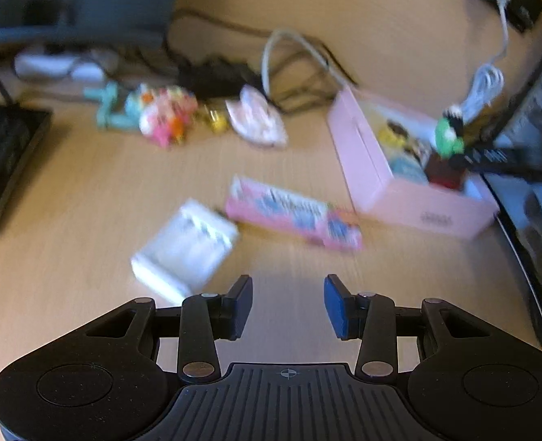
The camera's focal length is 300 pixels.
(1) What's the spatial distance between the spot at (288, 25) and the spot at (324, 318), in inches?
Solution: It's about 14.7in.
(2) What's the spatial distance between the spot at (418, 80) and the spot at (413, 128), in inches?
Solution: It's about 3.4in.
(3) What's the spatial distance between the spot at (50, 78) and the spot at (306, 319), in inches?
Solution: It's about 17.3in.
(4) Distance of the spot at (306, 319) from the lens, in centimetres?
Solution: 22.1cm.
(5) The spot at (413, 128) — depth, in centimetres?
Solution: 43.0cm, roughly.
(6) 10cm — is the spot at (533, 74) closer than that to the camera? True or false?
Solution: False
